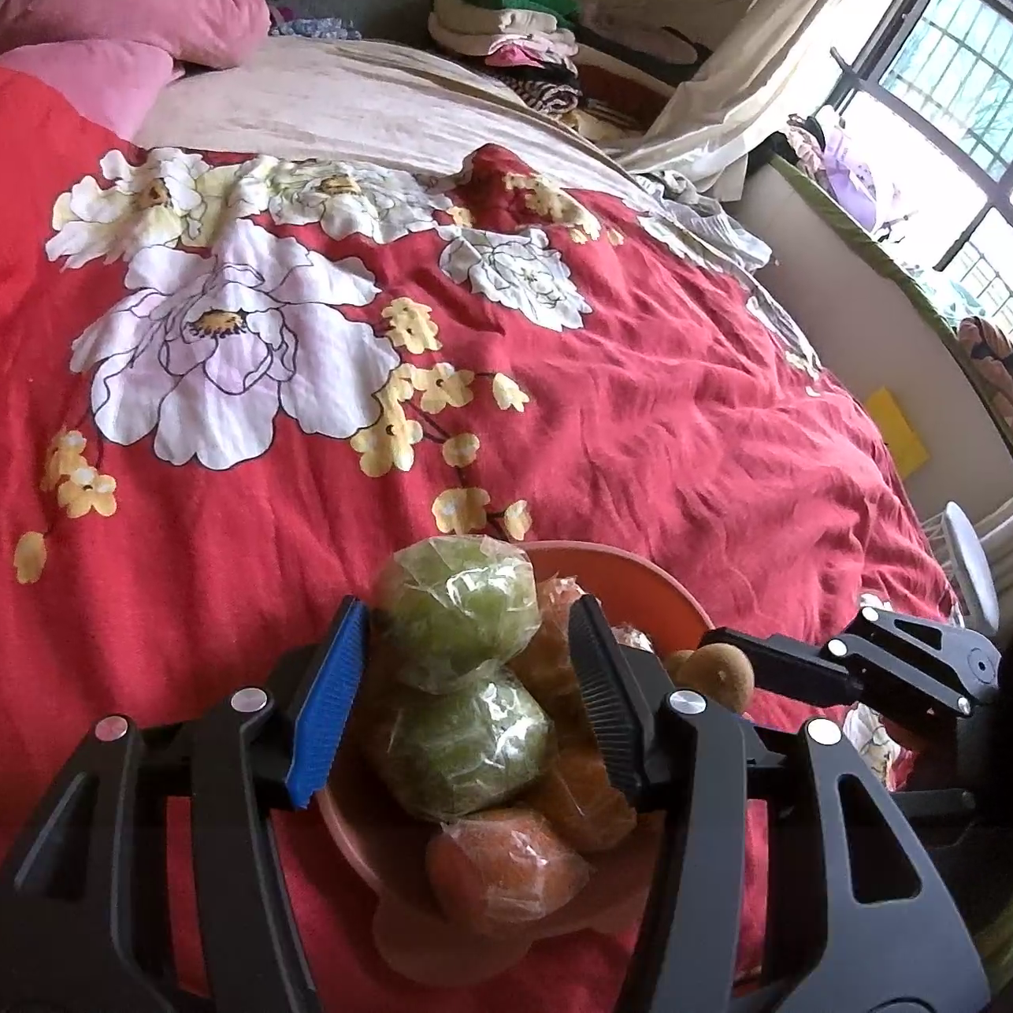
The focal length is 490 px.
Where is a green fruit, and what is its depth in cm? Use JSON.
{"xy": [457, 599], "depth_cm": 11.9}
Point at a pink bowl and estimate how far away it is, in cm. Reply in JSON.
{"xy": [382, 844], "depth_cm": 10.9}
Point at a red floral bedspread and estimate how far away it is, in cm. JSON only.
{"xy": [150, 402], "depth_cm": 15.3}
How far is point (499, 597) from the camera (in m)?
0.123
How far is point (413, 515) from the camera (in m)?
0.172
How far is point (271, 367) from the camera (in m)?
0.182
